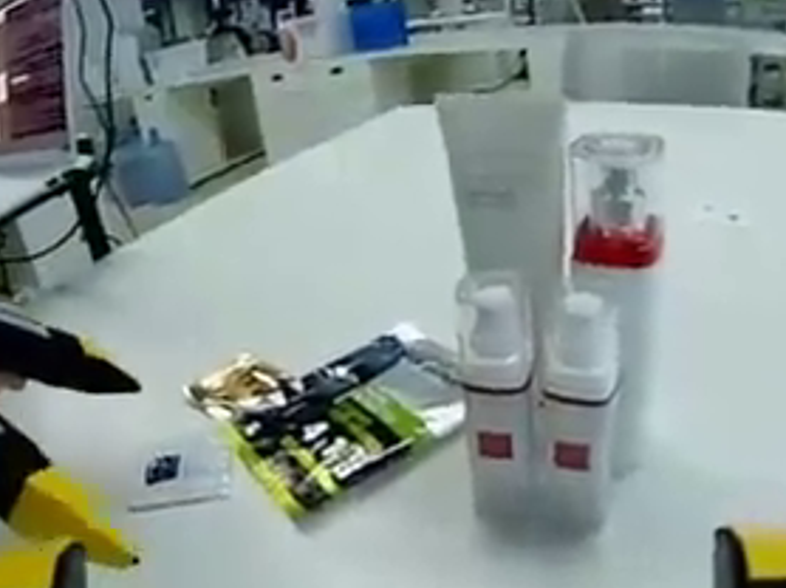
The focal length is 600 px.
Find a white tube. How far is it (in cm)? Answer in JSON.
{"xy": [507, 137], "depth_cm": 24.8}
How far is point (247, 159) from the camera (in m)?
4.036
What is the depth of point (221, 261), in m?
0.635
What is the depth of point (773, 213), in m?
0.535
